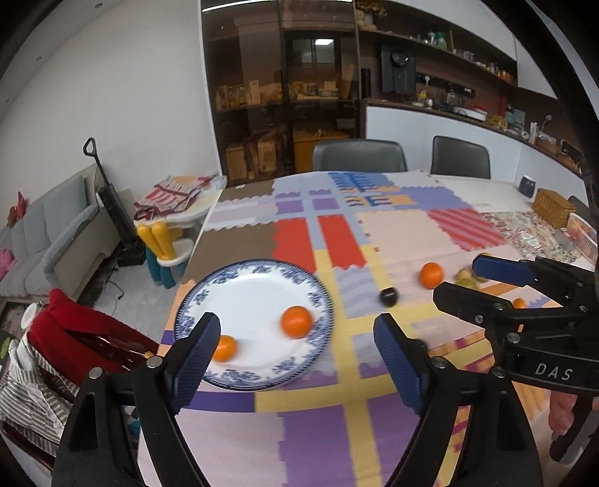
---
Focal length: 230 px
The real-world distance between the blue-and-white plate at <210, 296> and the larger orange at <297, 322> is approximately 150 millimeters.
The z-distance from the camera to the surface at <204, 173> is 1536 millimeters.
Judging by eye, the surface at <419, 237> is 426 millimeters from the camera.
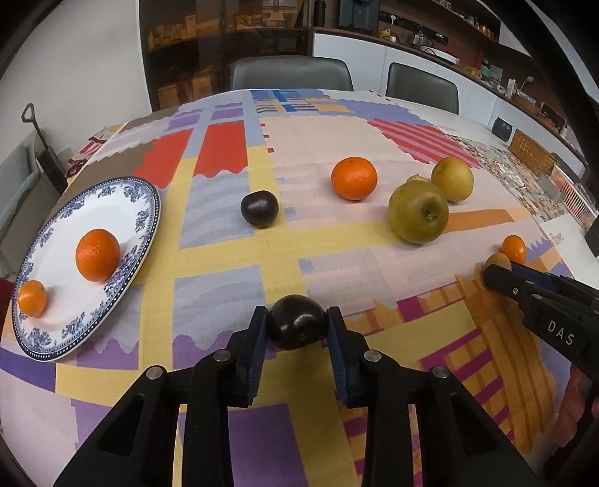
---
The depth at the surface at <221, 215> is 180 millimeters.
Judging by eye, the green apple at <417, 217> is 141 millimeters from the camera.
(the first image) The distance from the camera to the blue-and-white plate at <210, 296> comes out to 328 millimeters.
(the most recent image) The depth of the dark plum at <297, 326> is 101 millimeters.
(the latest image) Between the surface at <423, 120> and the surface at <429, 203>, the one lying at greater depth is the surface at <423, 120>.
